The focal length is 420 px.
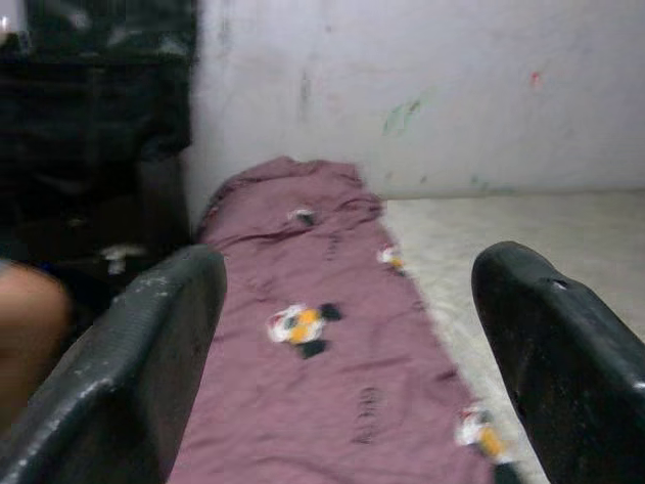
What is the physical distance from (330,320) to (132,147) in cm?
55.5

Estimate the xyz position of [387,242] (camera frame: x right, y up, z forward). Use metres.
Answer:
(0.160, -0.001, 1.012)

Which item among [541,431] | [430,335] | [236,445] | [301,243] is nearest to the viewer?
[541,431]

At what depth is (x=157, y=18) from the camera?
1.073 meters

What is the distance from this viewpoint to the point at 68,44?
3.467ft

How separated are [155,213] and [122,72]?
0.331 m

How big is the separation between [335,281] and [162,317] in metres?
0.786

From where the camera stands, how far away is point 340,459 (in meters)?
0.491

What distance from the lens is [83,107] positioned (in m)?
0.840

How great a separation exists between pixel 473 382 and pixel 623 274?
0.532 m

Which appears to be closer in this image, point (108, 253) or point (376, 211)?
point (108, 253)

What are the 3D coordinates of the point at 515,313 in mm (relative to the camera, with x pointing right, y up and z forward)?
(38, -14, 81)

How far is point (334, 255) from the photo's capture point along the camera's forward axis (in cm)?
95.0

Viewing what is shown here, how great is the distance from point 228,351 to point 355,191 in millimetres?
658

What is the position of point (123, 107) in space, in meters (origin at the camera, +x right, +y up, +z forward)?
(-0.412, 0.277, 0.854)

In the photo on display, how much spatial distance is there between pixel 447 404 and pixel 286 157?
912 mm

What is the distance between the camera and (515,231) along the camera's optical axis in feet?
3.716

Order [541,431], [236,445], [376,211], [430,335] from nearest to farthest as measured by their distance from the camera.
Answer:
[541,431]
[236,445]
[430,335]
[376,211]

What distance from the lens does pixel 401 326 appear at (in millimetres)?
719

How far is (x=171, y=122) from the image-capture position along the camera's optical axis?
920 mm

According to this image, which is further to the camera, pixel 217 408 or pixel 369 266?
pixel 369 266

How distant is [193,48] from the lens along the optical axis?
1.127m

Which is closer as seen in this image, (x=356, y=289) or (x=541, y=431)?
(x=541, y=431)
